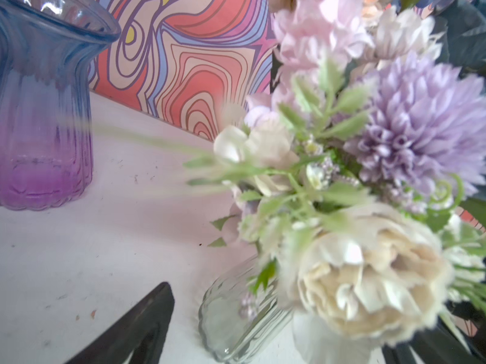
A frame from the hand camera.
Q1. Need to move the gripper away from the ruffled cream rose at pixel (370, 278) — which way sideways should it go?
A1. left

Q2. Does sliding the vase at pixel (46, 37) across to the ruffled cream rose at pixel (370, 278) bring it closer to the camera or take it farther from the camera?
A2. closer

Q3. in the frame, does the ruffled cream rose at pixel (370, 278) sit left or right of the vase at pixel (46, 37)?
A3. right

Q4. Say whether the ruffled cream rose at pixel (370, 278) appears up or down from the vase at pixel (46, 37) in the image.
A4. down

